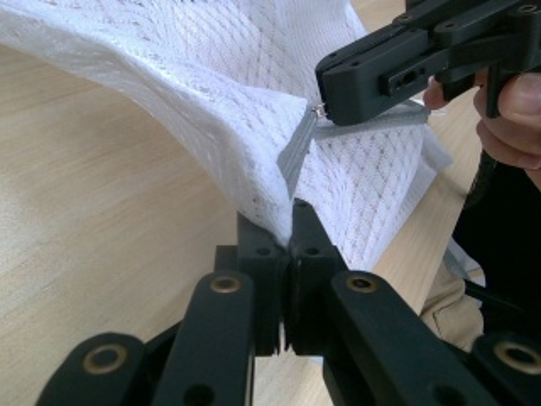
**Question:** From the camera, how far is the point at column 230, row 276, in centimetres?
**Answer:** 7.5 centimetres

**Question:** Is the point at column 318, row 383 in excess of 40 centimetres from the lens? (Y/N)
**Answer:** N

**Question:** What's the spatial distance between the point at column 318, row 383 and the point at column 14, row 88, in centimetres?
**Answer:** 16.8 centimetres

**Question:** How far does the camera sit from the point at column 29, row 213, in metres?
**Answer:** 0.108 metres

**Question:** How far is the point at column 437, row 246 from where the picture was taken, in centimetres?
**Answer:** 28.3 centimetres

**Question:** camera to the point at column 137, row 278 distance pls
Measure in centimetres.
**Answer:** 12.5 centimetres

